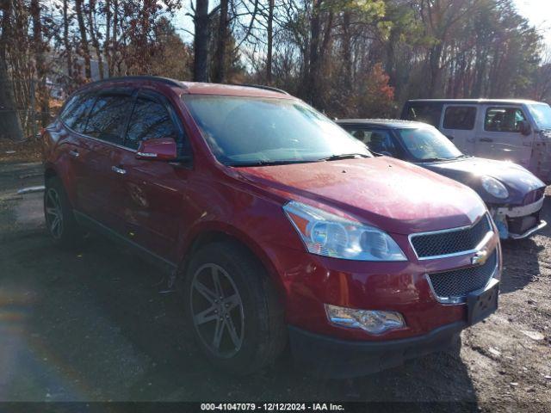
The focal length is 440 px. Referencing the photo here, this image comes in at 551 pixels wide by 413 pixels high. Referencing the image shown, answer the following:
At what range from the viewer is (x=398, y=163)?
12.2ft

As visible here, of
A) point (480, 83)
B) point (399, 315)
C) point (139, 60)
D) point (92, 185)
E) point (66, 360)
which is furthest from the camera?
point (480, 83)

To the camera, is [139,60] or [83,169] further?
[139,60]

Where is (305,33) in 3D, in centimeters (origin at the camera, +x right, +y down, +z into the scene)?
(114, -665, 1684)

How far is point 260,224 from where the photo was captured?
2.54m

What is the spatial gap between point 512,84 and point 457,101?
111ft

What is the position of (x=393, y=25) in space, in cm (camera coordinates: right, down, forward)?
(444, -679, 1647)

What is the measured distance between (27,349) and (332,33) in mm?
22494

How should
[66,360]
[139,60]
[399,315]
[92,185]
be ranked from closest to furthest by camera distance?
1. [399,315]
2. [66,360]
3. [92,185]
4. [139,60]

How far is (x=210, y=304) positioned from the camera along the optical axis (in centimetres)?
294

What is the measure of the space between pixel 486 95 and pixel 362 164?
41686 millimetres

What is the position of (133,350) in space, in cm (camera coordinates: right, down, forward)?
(-99, 101, 308)

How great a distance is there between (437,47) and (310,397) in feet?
89.2

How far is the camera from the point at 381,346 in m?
2.30

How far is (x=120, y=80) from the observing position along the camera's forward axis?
4320 millimetres

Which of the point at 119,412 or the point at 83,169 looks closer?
the point at 119,412

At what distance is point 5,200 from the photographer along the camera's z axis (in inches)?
288

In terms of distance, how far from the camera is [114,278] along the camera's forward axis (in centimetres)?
427

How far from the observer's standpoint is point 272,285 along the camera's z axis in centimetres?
253

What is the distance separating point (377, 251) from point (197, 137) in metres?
1.54

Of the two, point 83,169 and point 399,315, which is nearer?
point 399,315

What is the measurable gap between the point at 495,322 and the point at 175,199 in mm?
2832

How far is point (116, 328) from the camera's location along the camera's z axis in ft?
11.0
